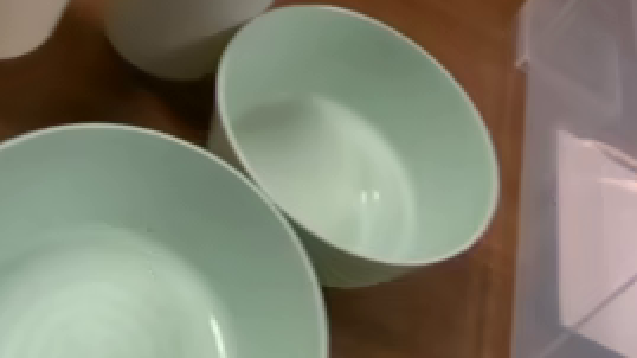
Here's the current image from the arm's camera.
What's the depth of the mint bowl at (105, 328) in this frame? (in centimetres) 25.5 cm.
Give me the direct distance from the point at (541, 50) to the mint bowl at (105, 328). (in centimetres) 28.0 cm.
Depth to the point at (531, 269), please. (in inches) 13.1 in.
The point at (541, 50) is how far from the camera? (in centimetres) 42.1 cm.
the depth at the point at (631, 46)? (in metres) 0.318 m.
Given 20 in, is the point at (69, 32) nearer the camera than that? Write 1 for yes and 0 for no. 1
